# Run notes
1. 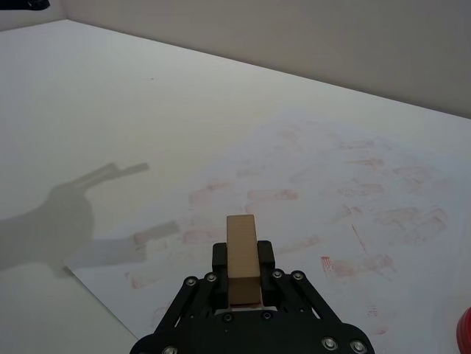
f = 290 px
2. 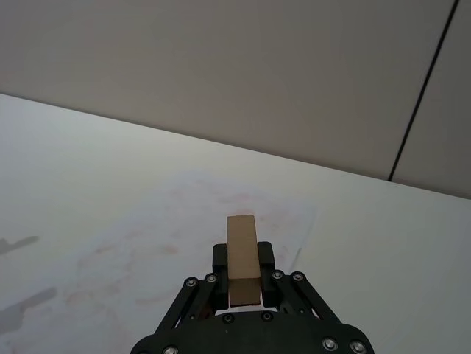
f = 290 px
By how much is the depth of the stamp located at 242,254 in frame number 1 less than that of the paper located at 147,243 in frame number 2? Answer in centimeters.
14.3 cm.
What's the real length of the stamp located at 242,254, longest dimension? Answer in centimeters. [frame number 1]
5.3 cm.
